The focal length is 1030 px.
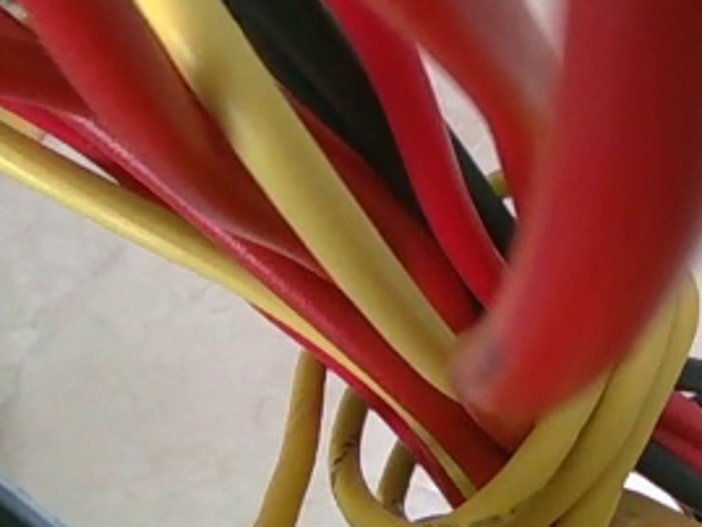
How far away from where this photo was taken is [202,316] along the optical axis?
38.7cm

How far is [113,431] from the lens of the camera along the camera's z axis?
415mm

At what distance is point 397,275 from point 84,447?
37.9 cm

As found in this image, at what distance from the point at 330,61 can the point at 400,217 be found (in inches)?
0.47

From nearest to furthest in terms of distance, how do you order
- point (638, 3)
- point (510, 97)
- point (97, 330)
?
point (638, 3) → point (510, 97) → point (97, 330)

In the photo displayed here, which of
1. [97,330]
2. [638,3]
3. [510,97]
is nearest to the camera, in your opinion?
[638,3]

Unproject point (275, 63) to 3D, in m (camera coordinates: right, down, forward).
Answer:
(-0.005, -0.012, 0.064)

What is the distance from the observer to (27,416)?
442 mm

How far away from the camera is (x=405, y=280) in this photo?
6.7 cm

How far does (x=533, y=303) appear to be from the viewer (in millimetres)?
53

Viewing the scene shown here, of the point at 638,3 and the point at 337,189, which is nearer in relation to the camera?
the point at 638,3

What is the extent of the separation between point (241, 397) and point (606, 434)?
31.4 centimetres

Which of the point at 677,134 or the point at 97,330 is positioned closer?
the point at 677,134

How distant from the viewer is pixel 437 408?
7.5 centimetres

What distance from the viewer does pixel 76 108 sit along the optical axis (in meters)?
0.06

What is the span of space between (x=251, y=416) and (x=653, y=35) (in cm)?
34.8

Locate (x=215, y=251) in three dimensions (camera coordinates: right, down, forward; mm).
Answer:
(-9, -1, 71)

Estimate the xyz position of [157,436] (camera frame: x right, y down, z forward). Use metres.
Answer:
(-0.069, 0.063, 0.402)

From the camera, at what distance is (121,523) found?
0.41 meters

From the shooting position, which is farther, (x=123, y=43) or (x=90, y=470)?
(x=90, y=470)

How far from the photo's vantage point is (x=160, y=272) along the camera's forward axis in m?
0.40

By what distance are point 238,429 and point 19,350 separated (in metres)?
0.12

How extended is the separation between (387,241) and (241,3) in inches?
0.73
